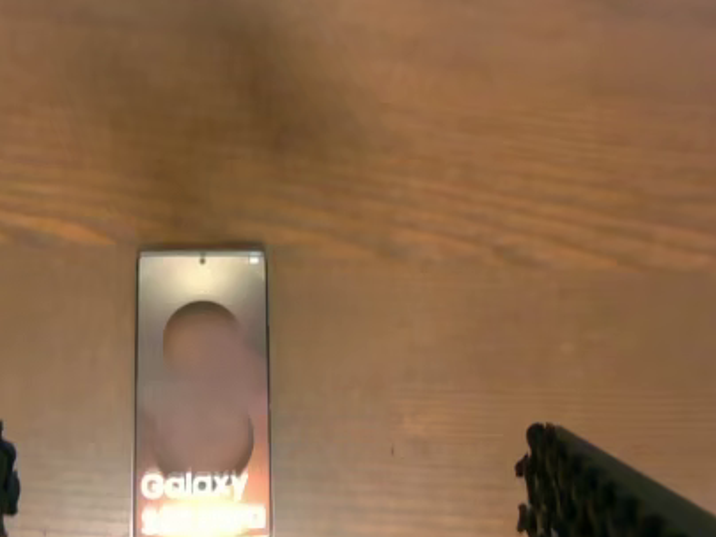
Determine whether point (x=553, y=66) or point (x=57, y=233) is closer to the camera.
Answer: point (x=57, y=233)
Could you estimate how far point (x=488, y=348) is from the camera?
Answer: 0.380 m
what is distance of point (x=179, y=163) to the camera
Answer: 0.341 m
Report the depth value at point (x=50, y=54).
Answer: 0.327 m
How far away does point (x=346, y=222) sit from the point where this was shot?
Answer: 0.365 m
